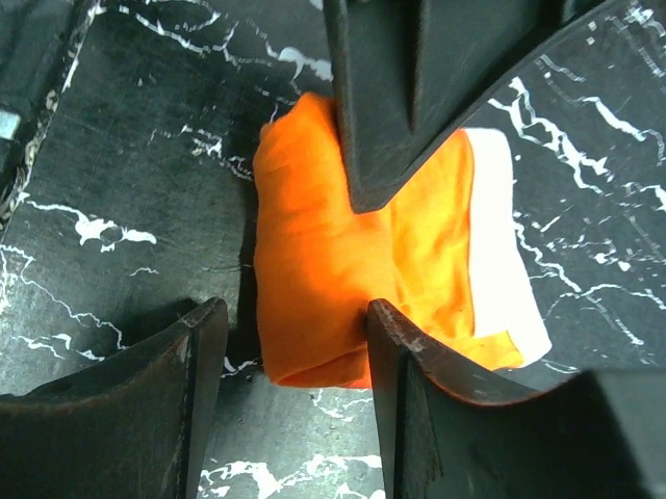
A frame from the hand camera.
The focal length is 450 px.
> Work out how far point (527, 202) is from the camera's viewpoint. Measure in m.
0.247 meters.
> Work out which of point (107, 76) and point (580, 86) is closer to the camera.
Point (107, 76).
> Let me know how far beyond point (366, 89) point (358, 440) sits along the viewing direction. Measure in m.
0.055 meters.
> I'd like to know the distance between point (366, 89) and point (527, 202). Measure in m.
0.152 meters.
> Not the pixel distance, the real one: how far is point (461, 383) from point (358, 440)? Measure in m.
0.125 meters.
